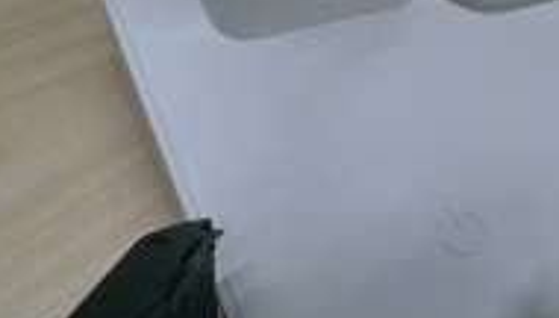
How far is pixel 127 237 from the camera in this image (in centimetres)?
12.8

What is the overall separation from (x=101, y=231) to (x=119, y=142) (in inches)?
0.90

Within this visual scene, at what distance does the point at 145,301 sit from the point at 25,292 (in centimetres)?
5.9

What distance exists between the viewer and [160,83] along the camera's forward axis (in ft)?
0.453

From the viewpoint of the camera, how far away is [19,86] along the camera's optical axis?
154 millimetres

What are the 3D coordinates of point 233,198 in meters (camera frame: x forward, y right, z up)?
(0.107, -0.007, -0.007)

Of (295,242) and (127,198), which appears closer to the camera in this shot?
(295,242)

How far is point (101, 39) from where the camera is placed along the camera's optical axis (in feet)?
0.541

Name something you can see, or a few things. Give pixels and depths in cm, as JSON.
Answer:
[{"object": "small power symbol", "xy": [463, 234], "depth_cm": 10.2}]

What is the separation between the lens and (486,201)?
107 millimetres

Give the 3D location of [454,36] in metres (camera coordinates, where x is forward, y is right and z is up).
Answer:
(0.146, 0.040, 0.028)

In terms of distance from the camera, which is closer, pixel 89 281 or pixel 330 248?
pixel 330 248

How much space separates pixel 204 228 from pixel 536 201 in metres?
0.058

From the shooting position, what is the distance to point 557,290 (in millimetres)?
96

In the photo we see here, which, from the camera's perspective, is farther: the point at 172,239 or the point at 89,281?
the point at 89,281

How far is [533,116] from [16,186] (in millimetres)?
105

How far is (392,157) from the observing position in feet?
0.374

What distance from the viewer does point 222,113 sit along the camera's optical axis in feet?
0.398
